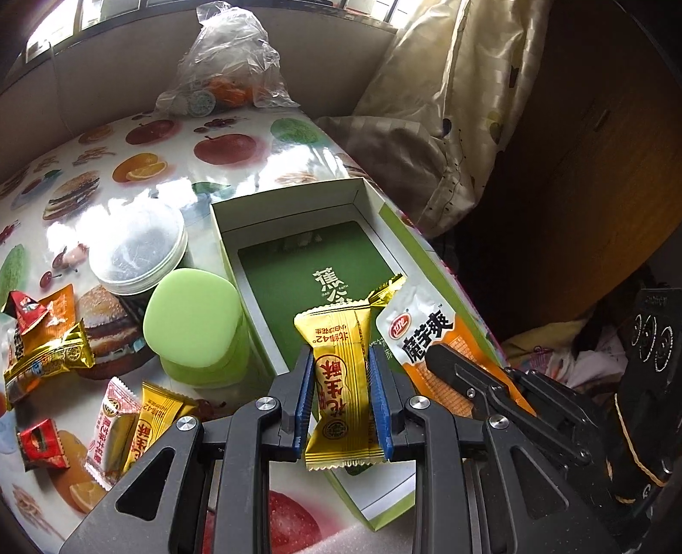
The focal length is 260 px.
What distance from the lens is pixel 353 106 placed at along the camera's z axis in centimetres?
59.3

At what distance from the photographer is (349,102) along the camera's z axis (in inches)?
22.81

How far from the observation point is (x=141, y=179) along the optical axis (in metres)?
0.223

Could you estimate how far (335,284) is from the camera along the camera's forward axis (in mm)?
212

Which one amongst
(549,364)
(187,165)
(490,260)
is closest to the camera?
(187,165)

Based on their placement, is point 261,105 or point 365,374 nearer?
point 365,374

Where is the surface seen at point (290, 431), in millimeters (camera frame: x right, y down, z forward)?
(-15, 47, 70)

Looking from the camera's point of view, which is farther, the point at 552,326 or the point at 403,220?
the point at 552,326

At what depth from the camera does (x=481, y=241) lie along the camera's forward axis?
83.1 centimetres

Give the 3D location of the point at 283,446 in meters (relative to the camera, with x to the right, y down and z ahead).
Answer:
(-0.017, 0.049, 0.064)

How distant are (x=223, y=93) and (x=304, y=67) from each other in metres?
0.246

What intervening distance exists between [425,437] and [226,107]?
482 millimetres

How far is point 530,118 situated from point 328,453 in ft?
2.769

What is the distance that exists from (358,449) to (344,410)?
0.064ft

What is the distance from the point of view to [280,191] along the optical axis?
20.9 cm

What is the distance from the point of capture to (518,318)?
79.1 cm

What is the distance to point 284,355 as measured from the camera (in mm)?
170

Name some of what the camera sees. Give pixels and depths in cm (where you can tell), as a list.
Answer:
- open green box [363, 203]: 25.8 cm
- clear-lidded tin [135, 251]
- fruit-print tablecloth [139, 143]: 26.0 cm
- green lidded jar [190, 320]: 10.6 cm
- plastic bag [229, 62]
- yellow peanut candy [338, 375]: 10.8 cm
